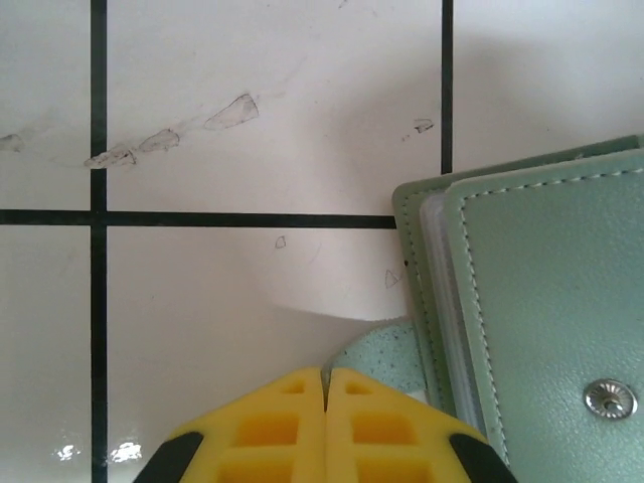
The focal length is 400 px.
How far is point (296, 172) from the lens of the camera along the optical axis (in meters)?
0.11

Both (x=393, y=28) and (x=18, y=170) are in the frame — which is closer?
(x=18, y=170)

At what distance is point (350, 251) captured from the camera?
118 mm

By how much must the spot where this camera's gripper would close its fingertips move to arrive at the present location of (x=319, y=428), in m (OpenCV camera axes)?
(-0.002, -0.004, -0.028)

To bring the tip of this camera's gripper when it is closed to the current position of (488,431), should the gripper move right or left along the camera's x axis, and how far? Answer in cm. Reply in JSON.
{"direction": "right", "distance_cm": 3.8}

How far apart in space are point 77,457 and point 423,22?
0.16m

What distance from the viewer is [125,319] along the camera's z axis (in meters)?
0.10

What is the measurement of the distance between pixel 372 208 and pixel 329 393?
0.194ft

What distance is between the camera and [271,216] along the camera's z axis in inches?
4.44

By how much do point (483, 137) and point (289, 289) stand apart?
78mm

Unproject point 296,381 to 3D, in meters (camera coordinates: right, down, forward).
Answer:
(-0.005, 0.029, 0.083)

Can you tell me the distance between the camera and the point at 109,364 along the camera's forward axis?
105mm

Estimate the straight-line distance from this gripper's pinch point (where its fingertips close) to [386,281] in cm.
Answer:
4.0

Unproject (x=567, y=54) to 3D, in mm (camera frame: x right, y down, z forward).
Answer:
(83, -63, 132)

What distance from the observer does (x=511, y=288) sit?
8.4cm

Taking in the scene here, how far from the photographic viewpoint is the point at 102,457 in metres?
0.10

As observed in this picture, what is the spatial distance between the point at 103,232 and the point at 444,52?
0.370ft

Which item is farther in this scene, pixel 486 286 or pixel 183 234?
pixel 183 234

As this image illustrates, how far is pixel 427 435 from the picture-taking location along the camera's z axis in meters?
0.06

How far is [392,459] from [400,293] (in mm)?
67

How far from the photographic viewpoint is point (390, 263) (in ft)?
0.40

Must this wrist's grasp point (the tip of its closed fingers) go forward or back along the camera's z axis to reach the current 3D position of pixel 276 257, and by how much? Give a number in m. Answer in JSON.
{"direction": "forward", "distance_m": 0.020}

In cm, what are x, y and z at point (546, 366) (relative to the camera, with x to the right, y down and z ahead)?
(4.9, 2.7, 8.6)
